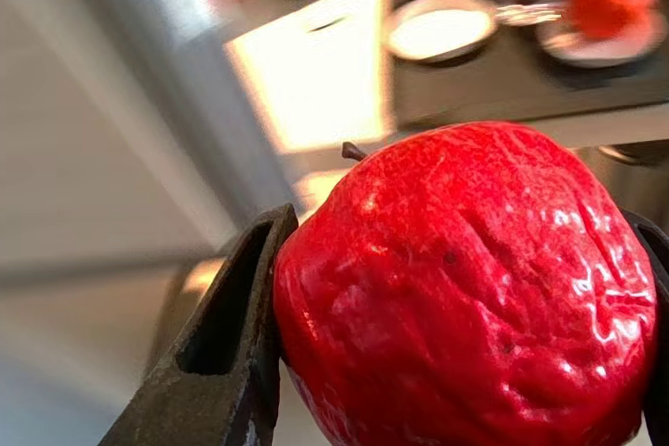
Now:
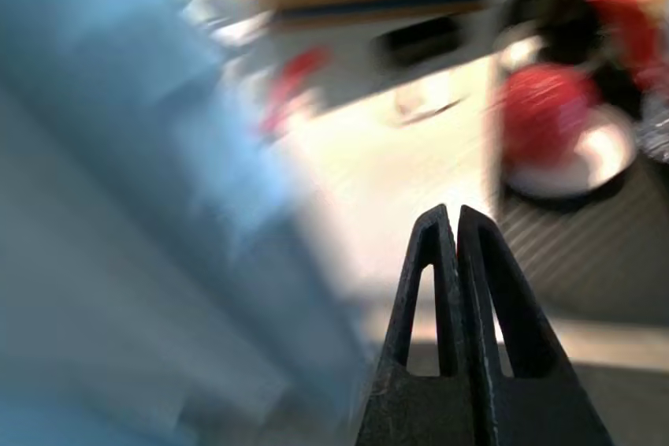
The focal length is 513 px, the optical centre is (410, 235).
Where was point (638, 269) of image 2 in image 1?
[503, 95]
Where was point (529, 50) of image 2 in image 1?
out of view
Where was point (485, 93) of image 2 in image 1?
[374, 2]
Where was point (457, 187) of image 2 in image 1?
[358, 70]
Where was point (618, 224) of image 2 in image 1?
[486, 71]
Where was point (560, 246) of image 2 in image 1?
[444, 91]
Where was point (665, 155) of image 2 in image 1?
[515, 19]
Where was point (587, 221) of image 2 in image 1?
[463, 72]
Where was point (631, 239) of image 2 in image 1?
[497, 78]
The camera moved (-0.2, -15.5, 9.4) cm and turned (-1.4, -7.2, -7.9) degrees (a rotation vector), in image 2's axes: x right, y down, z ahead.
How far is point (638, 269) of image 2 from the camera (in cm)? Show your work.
Match in image 1: (503, 95)
Lens distortion: small
Corrected for the turn = (503, 95) rotated by (1.4, 7.2, 7.9) degrees = (593, 96)
Shift in y = 96 - 269 = -173 px
Pixels from centre = 96 - 235 = -139 px
Depth = (focal length * move down - pixels from centre * move ahead) / shift = (513 * (-15.5) - (-139) * 9.4) / (-173) = (-7951.5 - (-1306.6)) / (-173) = -6644.9 / (-173) = 38.4 cm
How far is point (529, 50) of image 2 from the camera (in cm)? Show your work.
Match in image 1: out of view, so can't triangulate
Depth by eye ~ 54.7 cm
